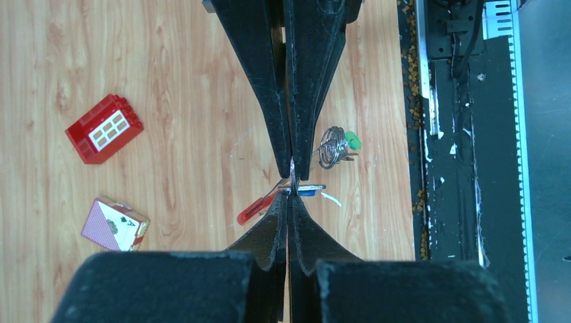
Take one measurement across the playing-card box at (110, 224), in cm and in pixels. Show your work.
Real size ~ 9.5 cm
Opposite edges: (88, 215), (142, 238)
Size in the image = sqrt((142 - 88)**2 + (238 - 215)**2) = 59 px
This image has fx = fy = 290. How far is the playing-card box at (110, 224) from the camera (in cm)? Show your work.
Distance from the camera = focal length * real size / size in the image = 290 * 9.5 / 59 = 46.7 cm
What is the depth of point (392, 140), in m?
0.41
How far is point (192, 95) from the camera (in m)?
0.46
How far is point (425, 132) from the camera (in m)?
0.41
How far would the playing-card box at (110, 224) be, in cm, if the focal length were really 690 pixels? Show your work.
Distance from the camera = focal length * real size / size in the image = 690 * 9.5 / 59 = 111.1 cm
